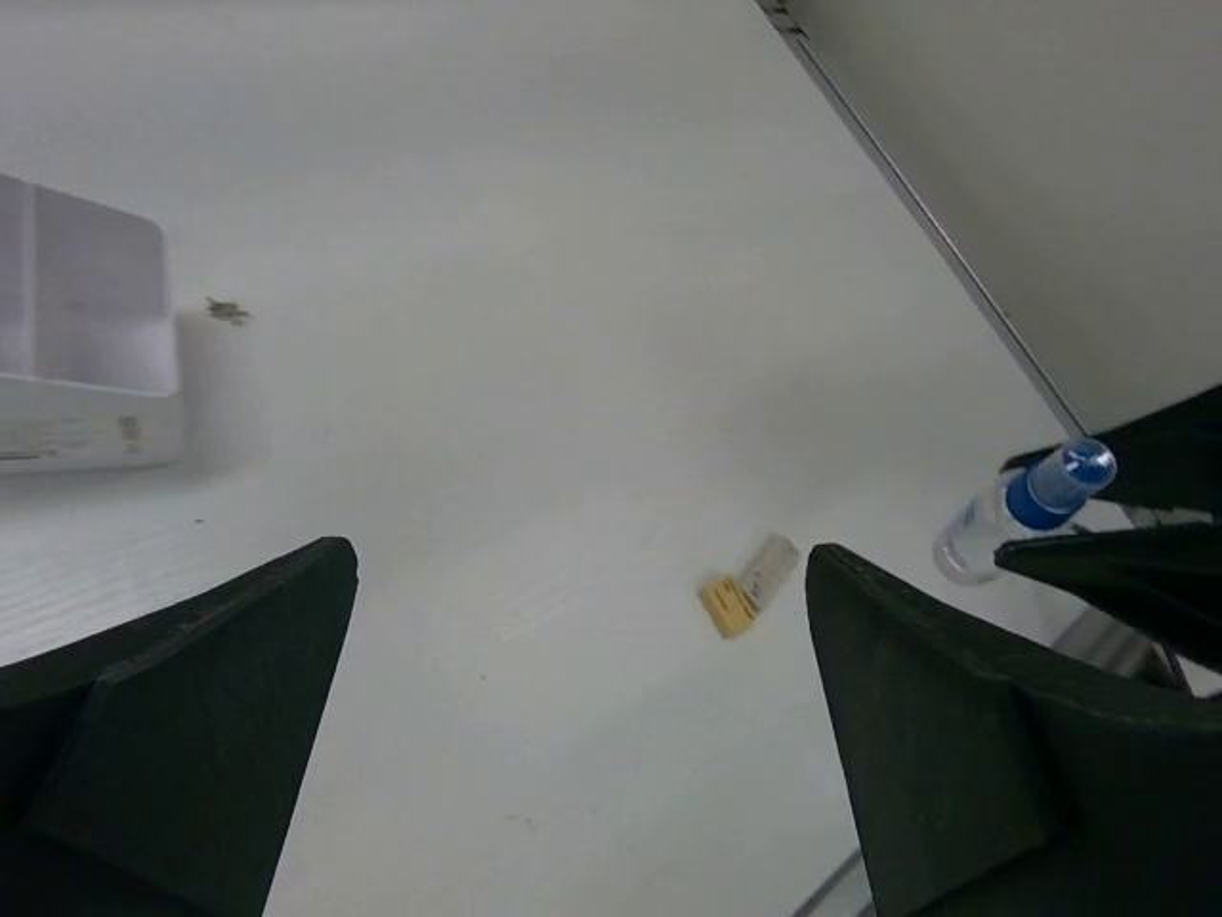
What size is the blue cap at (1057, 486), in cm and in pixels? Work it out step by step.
Actual size: about 3.7 cm
Endpoints: (1012, 517), (1109, 453)
Size in pixels = sqrt((1109 - 1012)^2 + (517 - 453)^2) = 116 px
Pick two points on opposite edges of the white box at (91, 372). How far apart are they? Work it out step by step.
Actual size: about 11.7 cm
Endpoints: (91, 203), (91, 467)
Size in pixels = 467 - 203 = 264 px
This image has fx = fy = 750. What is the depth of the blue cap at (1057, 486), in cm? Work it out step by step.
Distance from the camera = focal length * actual size / size in pixels = 750 * 3.7 / 116 = 23.9 cm
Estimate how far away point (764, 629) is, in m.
0.465
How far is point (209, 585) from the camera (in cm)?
35.2
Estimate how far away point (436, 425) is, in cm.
43.2
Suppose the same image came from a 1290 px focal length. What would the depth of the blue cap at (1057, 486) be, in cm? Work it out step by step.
Distance from the camera = focal length * actual size / size in pixels = 1290 * 3.7 / 116 = 41.1 cm
